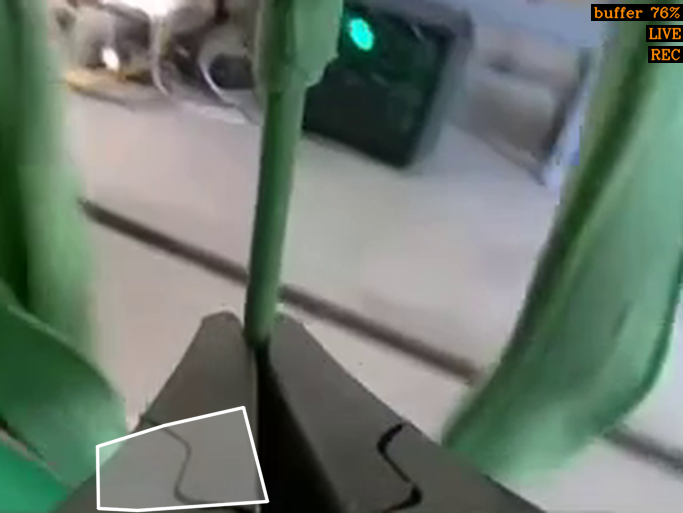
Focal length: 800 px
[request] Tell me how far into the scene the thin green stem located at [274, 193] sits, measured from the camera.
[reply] 0.10 m
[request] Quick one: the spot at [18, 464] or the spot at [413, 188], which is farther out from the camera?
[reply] the spot at [413, 188]
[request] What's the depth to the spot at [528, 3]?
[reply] 2.65 m
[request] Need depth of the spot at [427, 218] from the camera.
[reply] 2.52 m
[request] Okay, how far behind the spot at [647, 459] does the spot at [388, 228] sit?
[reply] 0.49 m
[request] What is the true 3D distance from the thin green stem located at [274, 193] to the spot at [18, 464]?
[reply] 0.31 m
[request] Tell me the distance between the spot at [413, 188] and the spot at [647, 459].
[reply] 1.08 m
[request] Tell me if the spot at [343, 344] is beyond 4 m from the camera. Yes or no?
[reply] no
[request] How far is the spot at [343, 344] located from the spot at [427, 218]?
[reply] 0.75 m
